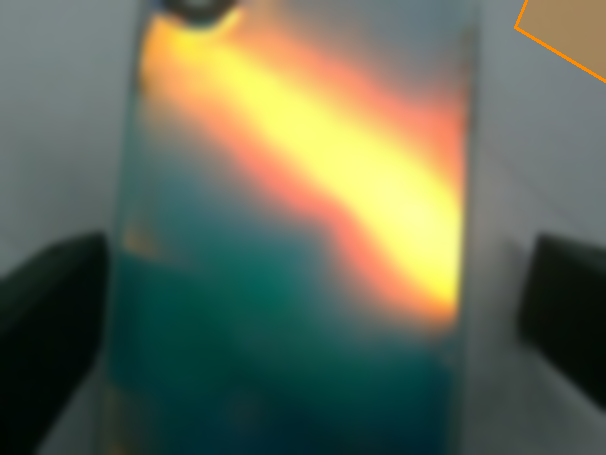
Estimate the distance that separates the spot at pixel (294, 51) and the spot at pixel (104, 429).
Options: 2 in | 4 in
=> 4 in
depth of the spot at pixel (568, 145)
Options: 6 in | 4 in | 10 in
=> 4 in
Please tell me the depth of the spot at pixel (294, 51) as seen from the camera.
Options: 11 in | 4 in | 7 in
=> 4 in
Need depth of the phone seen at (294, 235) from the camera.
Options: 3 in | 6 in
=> 3 in
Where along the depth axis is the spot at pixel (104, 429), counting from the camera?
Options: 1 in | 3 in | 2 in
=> 3 in
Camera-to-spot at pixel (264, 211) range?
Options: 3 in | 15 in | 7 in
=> 3 in
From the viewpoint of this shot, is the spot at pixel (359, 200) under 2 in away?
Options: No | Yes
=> No
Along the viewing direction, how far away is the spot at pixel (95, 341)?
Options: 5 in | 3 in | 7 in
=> 3 in
